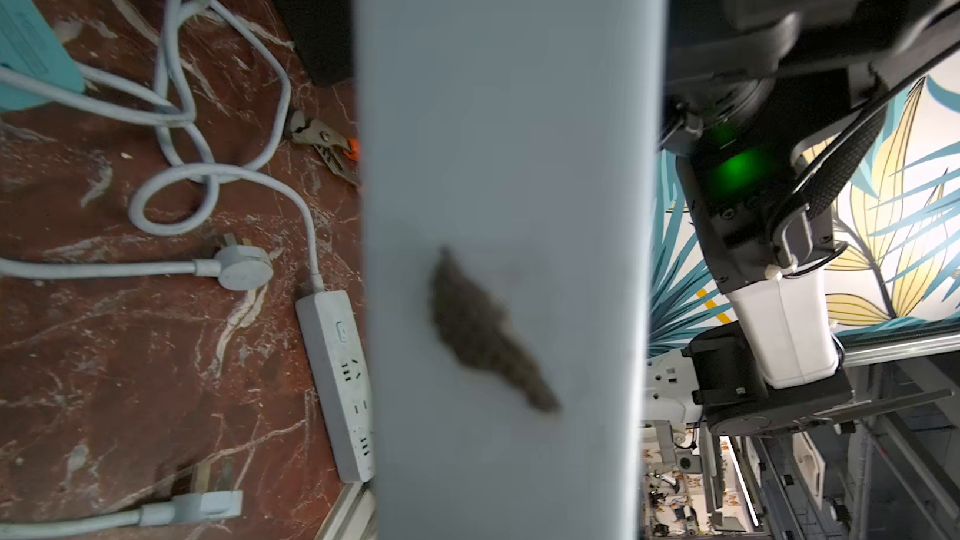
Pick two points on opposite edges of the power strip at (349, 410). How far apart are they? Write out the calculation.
True size ≈ 17.5 cm
Edge pixels: (319, 292), (368, 480)
Apparent size = √((368 − 319)² + (480 − 292)²) = 194 px
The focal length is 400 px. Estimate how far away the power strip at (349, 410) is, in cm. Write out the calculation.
Distance = focal length × true size / apparent size = 400 × 17.5 / 194 = 36.1 cm
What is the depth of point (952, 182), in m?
0.566
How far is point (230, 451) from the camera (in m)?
0.294
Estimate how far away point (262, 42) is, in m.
0.391
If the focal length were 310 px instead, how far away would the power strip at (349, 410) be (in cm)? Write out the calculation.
Distance = focal length × true size / apparent size = 310 × 17.5 / 194 = 28.0 cm
